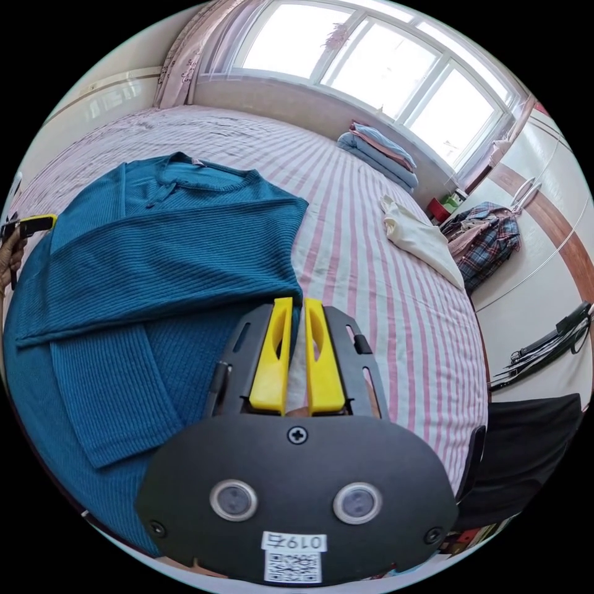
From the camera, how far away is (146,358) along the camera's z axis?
0.457 ft

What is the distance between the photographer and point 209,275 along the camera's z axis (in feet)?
0.66

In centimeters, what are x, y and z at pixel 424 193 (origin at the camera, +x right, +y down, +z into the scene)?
(152.1, -132.9, 154.8)

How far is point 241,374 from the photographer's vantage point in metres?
0.07

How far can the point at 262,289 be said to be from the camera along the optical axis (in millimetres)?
203

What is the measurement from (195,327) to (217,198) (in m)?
0.27

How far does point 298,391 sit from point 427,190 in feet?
8.19

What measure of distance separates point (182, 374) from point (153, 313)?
7.8cm

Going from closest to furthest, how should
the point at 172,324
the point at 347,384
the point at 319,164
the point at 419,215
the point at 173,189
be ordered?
the point at 347,384, the point at 172,324, the point at 173,189, the point at 319,164, the point at 419,215

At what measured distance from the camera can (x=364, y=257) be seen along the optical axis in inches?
13.92

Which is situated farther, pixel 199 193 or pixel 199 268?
pixel 199 193

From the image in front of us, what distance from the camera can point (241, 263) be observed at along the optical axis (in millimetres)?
244

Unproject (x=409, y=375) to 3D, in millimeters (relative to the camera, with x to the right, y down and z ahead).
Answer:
(184, 120, 243)

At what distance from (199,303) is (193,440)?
0.17m

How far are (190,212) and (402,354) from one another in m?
0.44

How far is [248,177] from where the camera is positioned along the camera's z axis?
0.35 metres

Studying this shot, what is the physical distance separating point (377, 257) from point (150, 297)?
429 mm

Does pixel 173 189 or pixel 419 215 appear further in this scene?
pixel 419 215

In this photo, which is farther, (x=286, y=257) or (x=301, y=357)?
(x=286, y=257)

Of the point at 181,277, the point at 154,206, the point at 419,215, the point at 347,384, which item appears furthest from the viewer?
the point at 419,215

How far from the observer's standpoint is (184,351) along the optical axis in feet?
0.53

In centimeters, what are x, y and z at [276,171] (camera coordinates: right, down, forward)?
(-6.9, -39.2, 43.6)

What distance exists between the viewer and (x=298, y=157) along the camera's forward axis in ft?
1.87
